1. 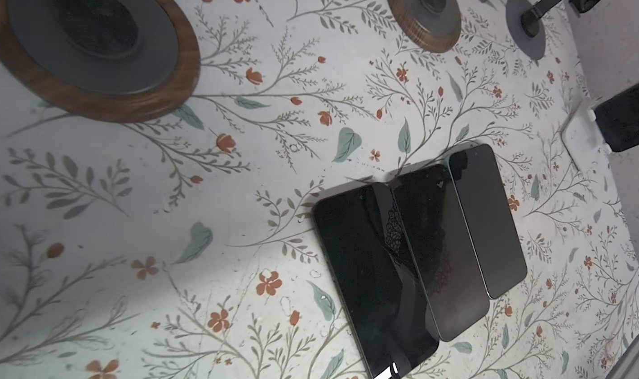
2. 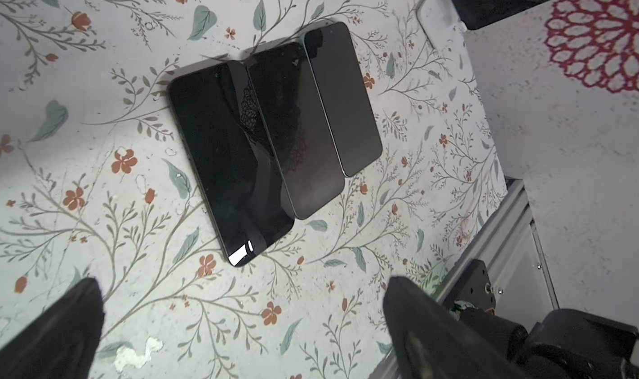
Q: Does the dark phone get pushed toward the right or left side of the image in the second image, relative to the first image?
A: Left.
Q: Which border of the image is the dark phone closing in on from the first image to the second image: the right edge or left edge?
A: Left edge.
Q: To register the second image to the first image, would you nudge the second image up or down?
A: Down.
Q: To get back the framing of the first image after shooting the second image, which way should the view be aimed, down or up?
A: Up.
